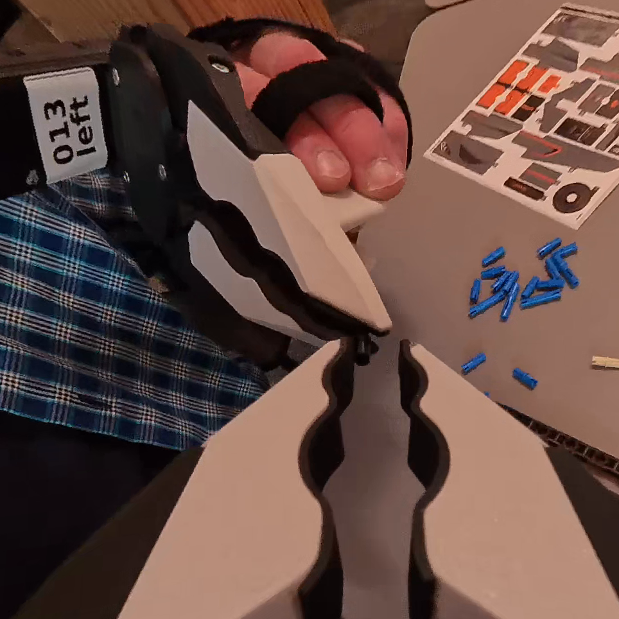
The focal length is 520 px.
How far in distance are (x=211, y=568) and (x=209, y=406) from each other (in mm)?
287

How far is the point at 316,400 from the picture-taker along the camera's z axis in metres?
0.10

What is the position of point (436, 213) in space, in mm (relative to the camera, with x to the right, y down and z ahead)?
(97, -67, 391)

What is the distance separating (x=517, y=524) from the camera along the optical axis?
70 mm

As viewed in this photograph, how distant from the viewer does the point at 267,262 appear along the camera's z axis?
19.5 centimetres

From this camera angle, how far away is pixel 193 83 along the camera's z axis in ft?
0.62

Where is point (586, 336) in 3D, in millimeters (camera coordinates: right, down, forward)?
(161, 17, 282)

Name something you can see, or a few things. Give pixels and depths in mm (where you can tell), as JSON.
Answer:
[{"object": "small black pin", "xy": [363, 351]}, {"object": "sticker sheet", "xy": [586, 114], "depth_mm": 364}]

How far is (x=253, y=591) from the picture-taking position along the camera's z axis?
0.07 metres

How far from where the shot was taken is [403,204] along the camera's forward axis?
414 millimetres

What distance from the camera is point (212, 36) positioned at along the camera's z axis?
0.24 m

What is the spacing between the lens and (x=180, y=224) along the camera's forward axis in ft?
0.73

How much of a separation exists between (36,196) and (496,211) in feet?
0.92
